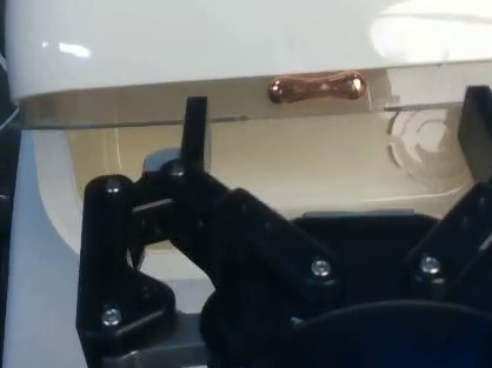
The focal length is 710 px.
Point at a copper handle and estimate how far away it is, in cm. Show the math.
Pixel: (316, 88)
Opposite edges: (268, 90), (364, 84)
Span in pixels = sqrt((364 - 268)^2 + (90 - 84)^2) = 96 px
Real span ≈ 4.3 cm
Depth = focal length * real span / span in pixels = 710 * 4.3 / 96 = 31.8 cm
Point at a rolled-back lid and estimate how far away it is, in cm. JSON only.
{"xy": [298, 2], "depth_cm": 31.6}
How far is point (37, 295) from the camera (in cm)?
62.7
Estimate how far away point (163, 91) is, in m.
0.324
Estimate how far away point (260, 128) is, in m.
0.568
